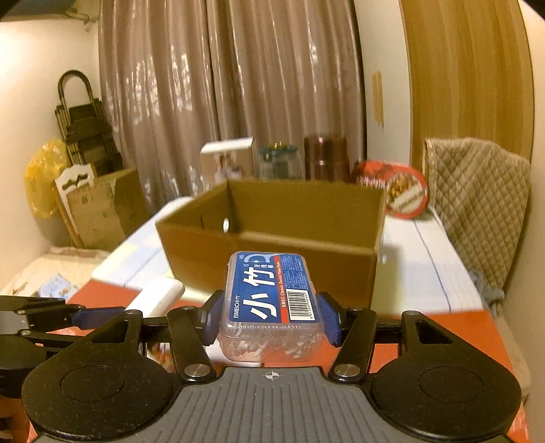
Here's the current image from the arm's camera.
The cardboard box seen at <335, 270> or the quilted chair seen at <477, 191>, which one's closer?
cardboard box
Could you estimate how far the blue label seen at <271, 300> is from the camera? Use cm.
12.4
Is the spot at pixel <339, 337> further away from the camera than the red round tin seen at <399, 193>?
Nope.
